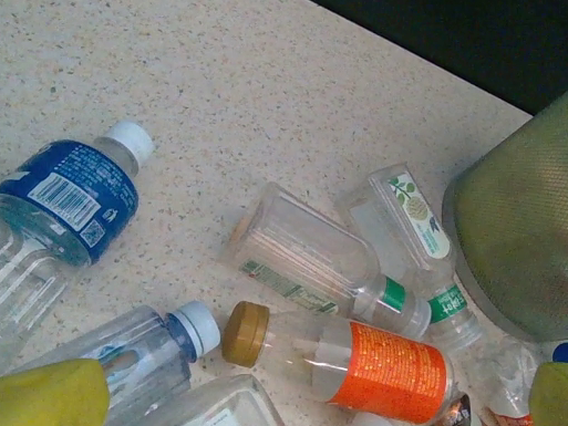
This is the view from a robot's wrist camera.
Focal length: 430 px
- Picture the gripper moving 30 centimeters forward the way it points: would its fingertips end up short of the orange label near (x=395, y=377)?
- No
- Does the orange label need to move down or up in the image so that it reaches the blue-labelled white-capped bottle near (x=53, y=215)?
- Up
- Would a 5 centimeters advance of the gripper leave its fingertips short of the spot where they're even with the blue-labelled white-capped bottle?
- Yes
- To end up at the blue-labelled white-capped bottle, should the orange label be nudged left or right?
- Left
